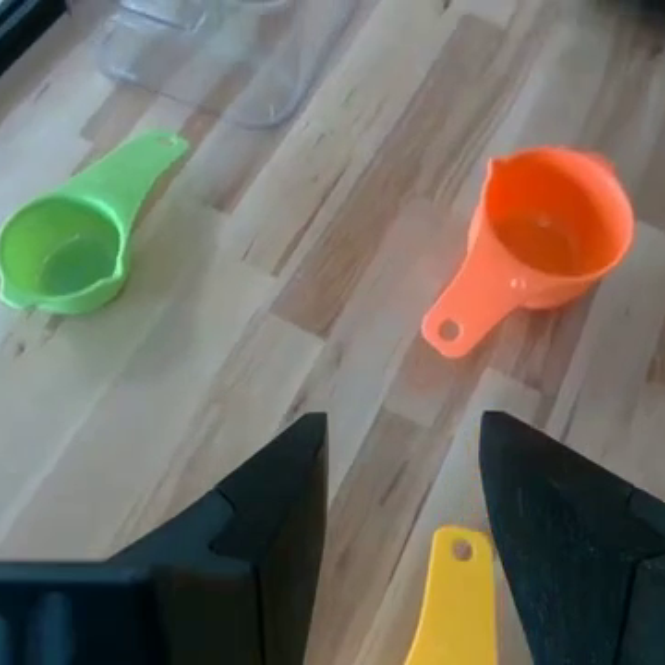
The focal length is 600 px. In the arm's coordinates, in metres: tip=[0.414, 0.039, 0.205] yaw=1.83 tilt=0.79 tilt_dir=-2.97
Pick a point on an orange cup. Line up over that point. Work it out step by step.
Orange cup: pixel (551, 220)
Where the gripper would land: (343, 552)
Error right in the picture ≈ 0.130 m
Error up in the picture ≈ 0.199 m
Picture right, in the arm's axes = (cos(yaw), sin(yaw)) = (cos(1.83), sin(1.83)) = (-0.256, 0.967)
Picture up, in the arm's axes = (-sin(yaw), cos(yaw)) = (-0.967, -0.256)
Move = error right × picture right + error up × picture up = 0.130 × (-0.256, 0.967) + 0.199 × (-0.967, -0.256) = (-0.226, 0.075) m
Target = tip + move = (0.414, 0.039) + (-0.226, 0.075) = (0.188, 0.114) m
Length of the move = √((-0.226)² + 0.075²) = 0.238 m
Lined up to begin with (within 0.02 m)? 0.238 ≥ 0.02, so no
